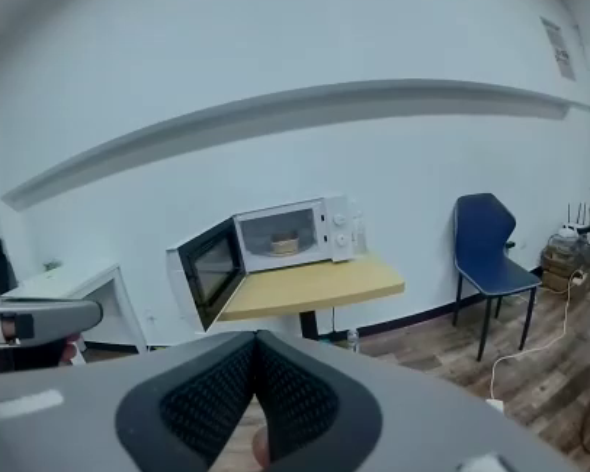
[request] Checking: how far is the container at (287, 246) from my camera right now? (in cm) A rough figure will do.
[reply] 90 centimetres.
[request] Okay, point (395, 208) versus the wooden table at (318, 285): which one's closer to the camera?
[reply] The wooden table at (318, 285).
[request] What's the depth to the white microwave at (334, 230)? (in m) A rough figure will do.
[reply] 0.81 metres.
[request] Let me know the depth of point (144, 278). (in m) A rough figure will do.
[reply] 1.27 metres.
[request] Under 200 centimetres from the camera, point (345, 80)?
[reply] Yes.
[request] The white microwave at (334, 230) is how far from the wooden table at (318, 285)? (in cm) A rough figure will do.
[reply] 21 centimetres.
